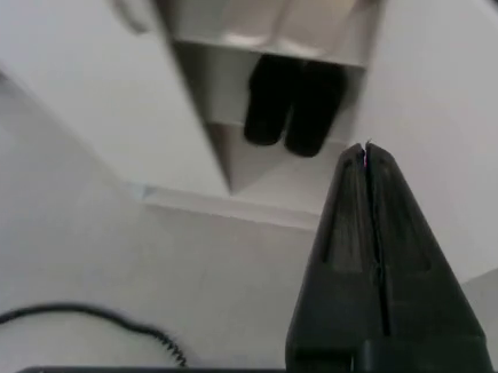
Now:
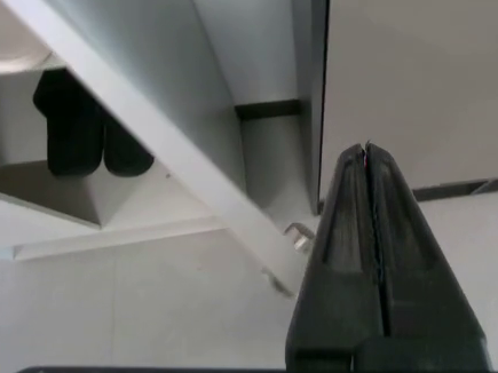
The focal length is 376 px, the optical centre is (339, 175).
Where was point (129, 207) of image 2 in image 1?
[258, 185]
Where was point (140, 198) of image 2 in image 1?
[268, 180]
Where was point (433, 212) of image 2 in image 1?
out of view
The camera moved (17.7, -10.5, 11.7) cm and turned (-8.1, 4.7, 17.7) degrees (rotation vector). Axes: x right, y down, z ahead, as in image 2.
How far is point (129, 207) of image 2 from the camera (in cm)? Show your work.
Match in image 1: (258, 185)
Lens distortion: small
Corrected for the turn = (258, 185) rotated by (8.1, -4.7, -17.7) degrees = (224, 162)
Parallax in x = 224 − 129 = 95 px
Pixels from centre = 224 − 339 = -115 px
Depth = (focal length × move right − pixels from centre × move ahead) ÷ parallax = (376 × 17.7 − (-115) × 11.7) ÷ 95 = (6655.2 − (-1345.5)) ÷ 95 = 8000.7 ÷ 95 = 84.2 cm
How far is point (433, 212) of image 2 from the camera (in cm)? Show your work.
Match in image 1: out of view, so can't triangulate
Depth by eye ≈ 103.0 cm
